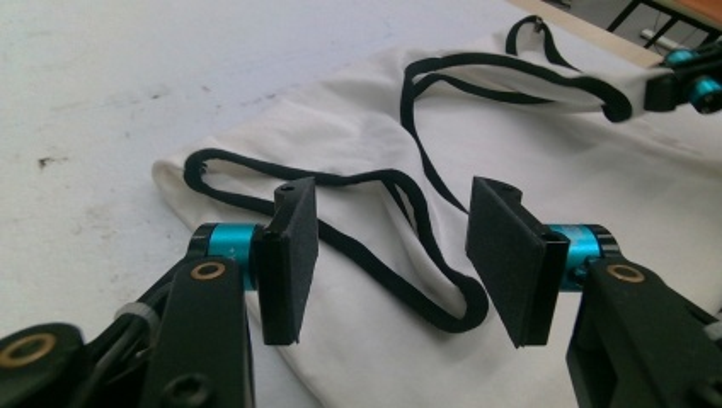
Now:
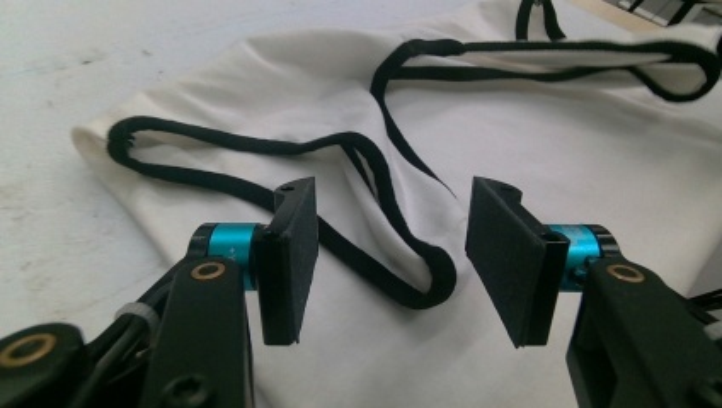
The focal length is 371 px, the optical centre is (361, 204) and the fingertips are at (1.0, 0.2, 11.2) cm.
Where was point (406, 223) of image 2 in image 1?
[441, 254]
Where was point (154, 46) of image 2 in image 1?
[211, 82]
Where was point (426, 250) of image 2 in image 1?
[461, 280]
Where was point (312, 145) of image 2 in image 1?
[355, 178]
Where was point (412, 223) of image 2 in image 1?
[447, 254]
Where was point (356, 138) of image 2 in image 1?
[396, 175]
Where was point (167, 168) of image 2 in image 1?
[230, 195]
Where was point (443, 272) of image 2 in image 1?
[476, 301]
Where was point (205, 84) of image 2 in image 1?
[260, 123]
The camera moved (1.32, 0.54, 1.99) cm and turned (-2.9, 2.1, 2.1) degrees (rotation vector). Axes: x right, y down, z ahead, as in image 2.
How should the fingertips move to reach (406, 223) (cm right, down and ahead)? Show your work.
Same point in image 1: (441, 254)
Lens distortion: small
Without the rotation = (441, 254) rotated by (2.9, -2.1, -2.1) degrees = (428, 232)
Shift in x = 428 - 406 = 22 px
Pixels from centre = 428 - 361 = 67 px
Depth = (focal length · move right - pixels from centre · move ahead) / shift = (371 · 1.32 - 67 · 1.99) / 22 = (489.72 - 133.33) / 22 = 356.39 / 22 = 16.2 cm
Right of the camera = (x - centre x) · depth / focal length = (406 - 361) · 16.2 / 371 = 2.0 cm
Down from the camera = (y - centre y) · depth / focal length = (223 - 204) · 16.2 / 371 = 0.8 cm
From the fingertips = (right, down, depth) - fingertips = (2.0, 0.8, 16.2) - (1.0, 0.2, 11.2) = (1.0, 0.6, 5.0) cm
Between the fingers? no
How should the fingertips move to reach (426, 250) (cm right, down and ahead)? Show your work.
Same point in image 1: (461, 280)
Lens distortion: small
Without the rotation = (461, 280) rotated by (2.9, -2.1, -2.1) degrees = (448, 257)
Shift in x = 448 - 426 = 22 px
Pixels from centre = 448 - 361 = 87 px
Depth = (focal length · move right - pixels from centre · move ahead) / shift = (371 · 1.32 - 87 · 1.99) / 22 = (489.72 - 173.13) / 22 = 316.59 / 22 = 14.4 cm
Right of the camera = (x - centre x) · depth / focal length = (426 - 361) · 14.4 / 371 = 2.5 cm
Down from the camera = (y - centre y) · depth / focal length = (250 - 204) · 14.4 / 371 = 1.8 cm
From the fingertips = (right, down, depth) - fingertips = (2.5, 1.8, 14.4) - (1.0, 0.2, 11.2) = (1.5, 1.6, 3.2) cm
Between the fingers? no
